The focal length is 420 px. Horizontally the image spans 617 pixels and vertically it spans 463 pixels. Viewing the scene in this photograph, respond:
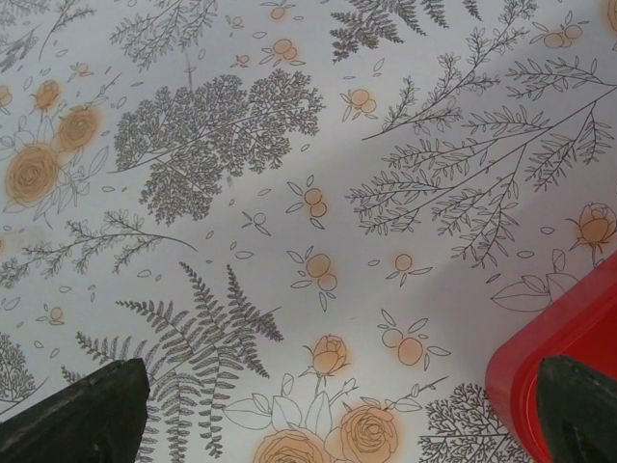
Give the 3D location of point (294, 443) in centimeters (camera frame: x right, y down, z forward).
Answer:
(-0.6, 10.0, 19.8)

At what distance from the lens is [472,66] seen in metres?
0.217

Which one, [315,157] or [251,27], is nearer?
[315,157]

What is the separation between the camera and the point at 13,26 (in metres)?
0.307

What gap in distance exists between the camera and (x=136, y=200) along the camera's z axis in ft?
0.818

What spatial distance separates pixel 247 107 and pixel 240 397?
0.521 ft

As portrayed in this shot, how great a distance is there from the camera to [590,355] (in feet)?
0.565

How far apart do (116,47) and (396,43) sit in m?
0.183

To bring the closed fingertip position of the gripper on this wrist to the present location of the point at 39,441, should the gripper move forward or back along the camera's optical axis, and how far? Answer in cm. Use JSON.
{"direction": "back", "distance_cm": 3.0}

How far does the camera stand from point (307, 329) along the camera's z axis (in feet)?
0.683

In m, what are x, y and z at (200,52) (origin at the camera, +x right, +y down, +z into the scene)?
(-0.067, -0.111, 0.262)

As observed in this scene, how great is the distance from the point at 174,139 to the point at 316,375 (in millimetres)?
158

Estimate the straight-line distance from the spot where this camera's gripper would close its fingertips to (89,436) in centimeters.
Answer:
5.0

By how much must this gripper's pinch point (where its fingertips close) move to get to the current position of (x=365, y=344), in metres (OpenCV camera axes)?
(0.021, 0.020, 0.104)

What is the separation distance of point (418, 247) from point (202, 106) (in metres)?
0.152

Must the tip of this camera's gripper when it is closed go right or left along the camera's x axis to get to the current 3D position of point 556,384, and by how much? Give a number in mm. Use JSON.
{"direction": "right", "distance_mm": 45}

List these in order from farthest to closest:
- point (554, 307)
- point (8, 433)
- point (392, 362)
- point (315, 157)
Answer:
point (315, 157), point (392, 362), point (554, 307), point (8, 433)

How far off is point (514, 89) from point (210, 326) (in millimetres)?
200

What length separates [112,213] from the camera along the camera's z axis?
0.824 feet

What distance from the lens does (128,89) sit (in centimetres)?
27.0

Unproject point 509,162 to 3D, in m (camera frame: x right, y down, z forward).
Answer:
(0.100, -0.034, 0.201)

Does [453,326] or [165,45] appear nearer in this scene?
[453,326]

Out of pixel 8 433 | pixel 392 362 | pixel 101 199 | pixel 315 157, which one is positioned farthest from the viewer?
pixel 101 199

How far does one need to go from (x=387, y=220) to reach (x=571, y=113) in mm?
106

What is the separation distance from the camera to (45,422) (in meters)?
0.066

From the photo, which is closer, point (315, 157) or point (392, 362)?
point (392, 362)

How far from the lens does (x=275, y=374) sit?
20.7 centimetres
